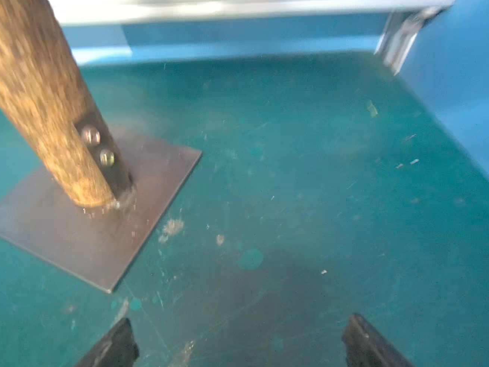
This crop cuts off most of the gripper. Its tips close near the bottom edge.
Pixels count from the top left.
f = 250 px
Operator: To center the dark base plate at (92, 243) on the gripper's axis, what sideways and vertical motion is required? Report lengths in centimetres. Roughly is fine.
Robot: left: 12 centimetres, then down: 4 centimetres
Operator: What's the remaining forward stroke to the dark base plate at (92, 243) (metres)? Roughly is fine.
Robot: ~0.11 metres
